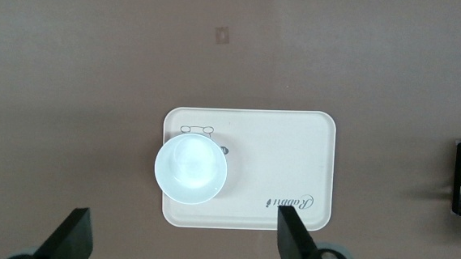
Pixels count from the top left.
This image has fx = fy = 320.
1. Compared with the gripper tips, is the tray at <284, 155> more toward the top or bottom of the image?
Top.
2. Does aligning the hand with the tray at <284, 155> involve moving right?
Yes.
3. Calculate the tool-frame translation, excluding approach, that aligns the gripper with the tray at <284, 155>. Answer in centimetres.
Right 15.2 cm, then down 8.4 cm.
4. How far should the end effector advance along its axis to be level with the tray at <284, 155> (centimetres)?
39.6 cm.
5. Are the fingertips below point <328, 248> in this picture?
No.
